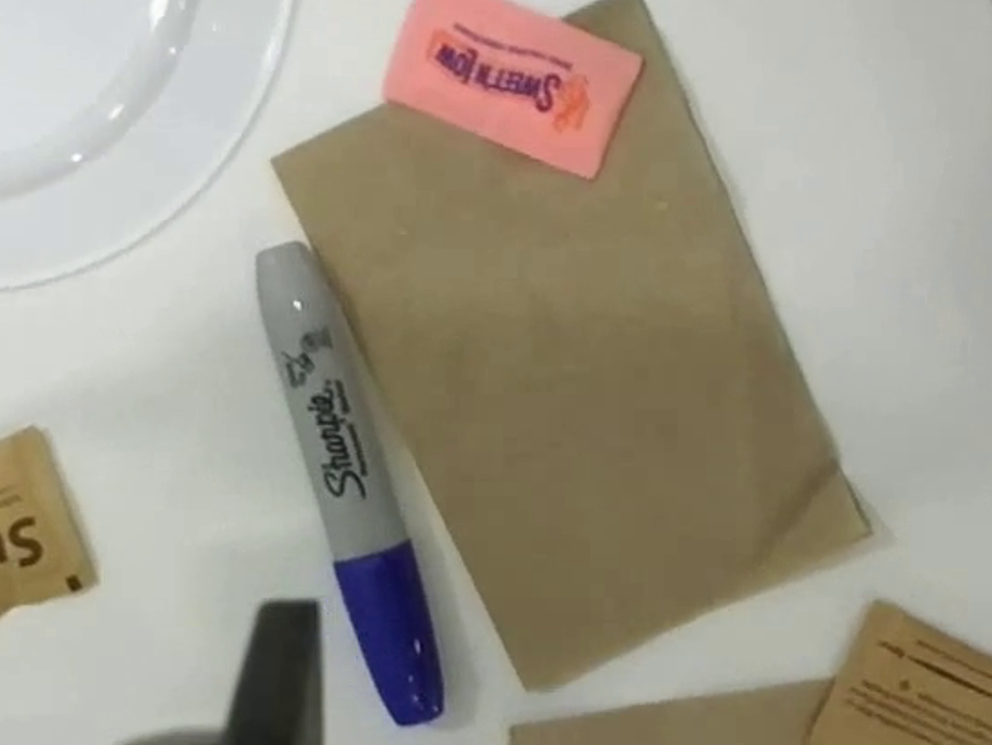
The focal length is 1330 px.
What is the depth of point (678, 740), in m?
0.392
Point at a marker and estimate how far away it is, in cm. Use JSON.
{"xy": [380, 580], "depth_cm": 36.5}
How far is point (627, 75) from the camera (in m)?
0.352
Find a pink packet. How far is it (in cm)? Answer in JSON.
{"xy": [500, 71], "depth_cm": 35.3}
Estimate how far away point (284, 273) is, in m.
0.357
